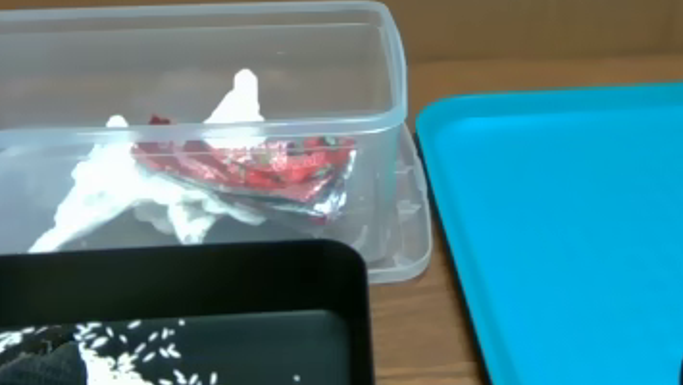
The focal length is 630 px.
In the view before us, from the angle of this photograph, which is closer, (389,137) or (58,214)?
(389,137)

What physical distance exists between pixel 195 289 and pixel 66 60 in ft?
0.744

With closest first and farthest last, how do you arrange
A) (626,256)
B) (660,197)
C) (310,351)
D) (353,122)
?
(353,122) → (310,351) → (626,256) → (660,197)

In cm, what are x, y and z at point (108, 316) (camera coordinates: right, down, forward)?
(-12.0, 6.4, 33.9)

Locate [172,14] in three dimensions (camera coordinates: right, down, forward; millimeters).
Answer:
(-118, -126, 440)

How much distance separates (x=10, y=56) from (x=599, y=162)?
42.9 centimetres

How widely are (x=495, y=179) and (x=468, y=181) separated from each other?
0.063ft

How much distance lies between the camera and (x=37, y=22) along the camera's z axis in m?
0.444

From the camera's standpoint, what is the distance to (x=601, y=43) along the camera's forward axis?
602 mm

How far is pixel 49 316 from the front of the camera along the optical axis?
1.109 feet

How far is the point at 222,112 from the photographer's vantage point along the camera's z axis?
45.0 centimetres

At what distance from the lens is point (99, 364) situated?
0.316 metres

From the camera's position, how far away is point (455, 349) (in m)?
0.314

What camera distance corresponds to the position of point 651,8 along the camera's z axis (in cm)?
58.0

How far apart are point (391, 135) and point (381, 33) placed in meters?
0.134

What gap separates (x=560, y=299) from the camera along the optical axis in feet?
1.092

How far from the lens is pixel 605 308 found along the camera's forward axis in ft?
1.068

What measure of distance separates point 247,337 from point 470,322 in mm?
114

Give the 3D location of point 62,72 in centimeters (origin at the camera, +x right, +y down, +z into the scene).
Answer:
(-20.1, -8.8, 46.1)

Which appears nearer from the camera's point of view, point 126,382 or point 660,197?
point 126,382

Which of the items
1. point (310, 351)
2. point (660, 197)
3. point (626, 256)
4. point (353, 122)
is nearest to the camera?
point (353, 122)

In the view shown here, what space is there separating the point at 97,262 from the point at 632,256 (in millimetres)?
292

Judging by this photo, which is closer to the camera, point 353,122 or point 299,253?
point 353,122
